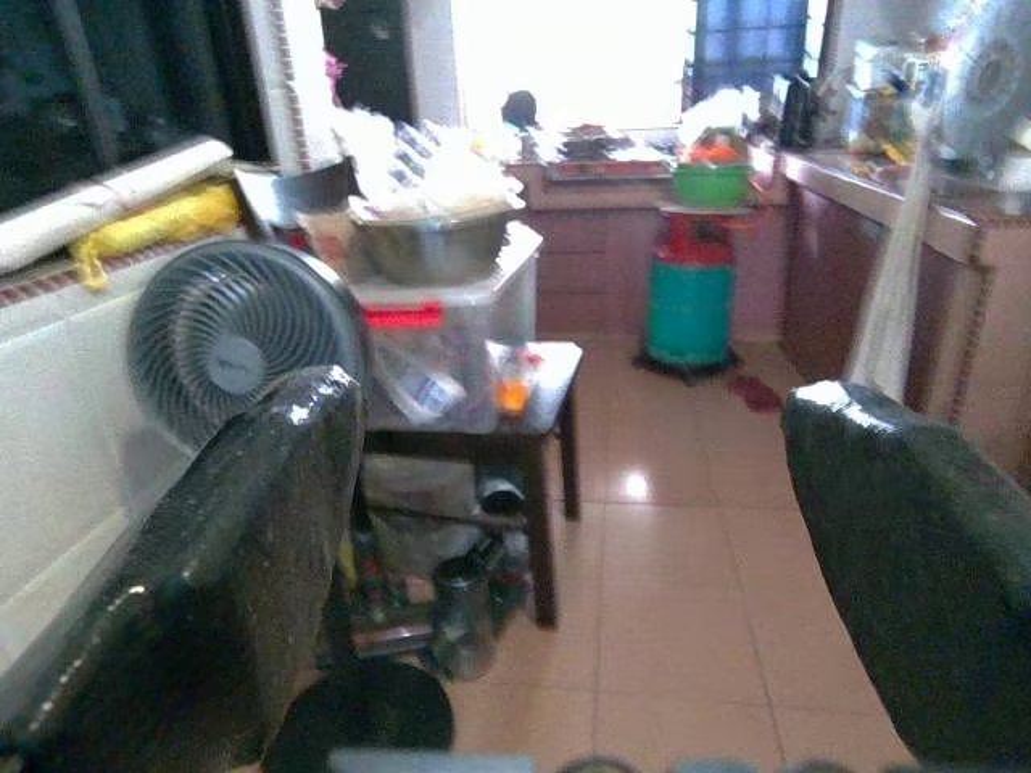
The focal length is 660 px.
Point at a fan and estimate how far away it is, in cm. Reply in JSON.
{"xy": [242, 313], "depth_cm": 68.3}
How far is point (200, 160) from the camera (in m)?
0.939
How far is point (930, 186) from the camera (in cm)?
121.6
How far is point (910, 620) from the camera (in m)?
0.071
